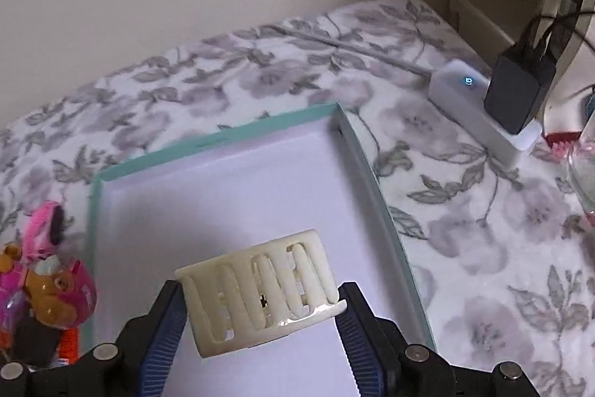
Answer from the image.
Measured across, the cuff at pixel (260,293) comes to 0.031 m.
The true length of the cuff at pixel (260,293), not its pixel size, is 0.048 m.
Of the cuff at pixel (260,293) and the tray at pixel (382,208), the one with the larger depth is the tray.
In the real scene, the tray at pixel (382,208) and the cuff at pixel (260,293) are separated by 0.149 m, point to point.
